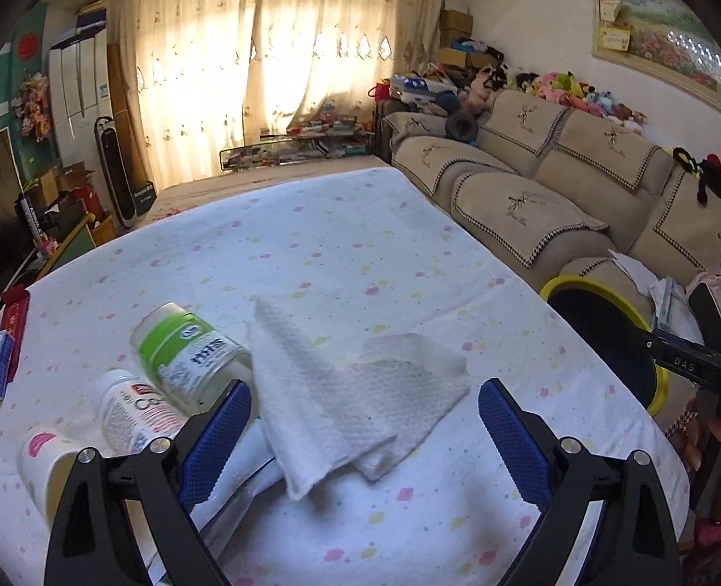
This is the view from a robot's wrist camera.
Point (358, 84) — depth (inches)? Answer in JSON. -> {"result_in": 86.2}
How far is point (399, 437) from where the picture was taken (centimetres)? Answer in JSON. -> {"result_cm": 14.8}
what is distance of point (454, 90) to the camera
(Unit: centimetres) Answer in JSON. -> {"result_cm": 184.9}
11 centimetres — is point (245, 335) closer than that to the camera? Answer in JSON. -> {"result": false}
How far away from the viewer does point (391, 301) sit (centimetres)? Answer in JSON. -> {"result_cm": 22.8}
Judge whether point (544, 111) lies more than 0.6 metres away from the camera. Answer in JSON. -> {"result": true}
